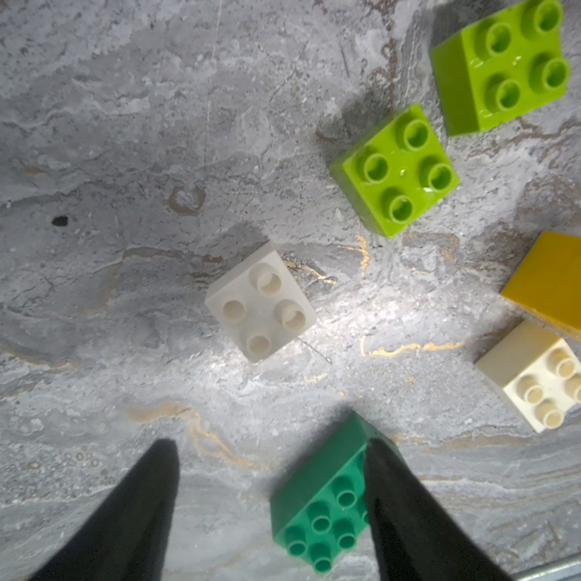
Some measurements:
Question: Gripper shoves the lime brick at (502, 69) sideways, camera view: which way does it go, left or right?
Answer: right

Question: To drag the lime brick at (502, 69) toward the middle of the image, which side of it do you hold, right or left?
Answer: left

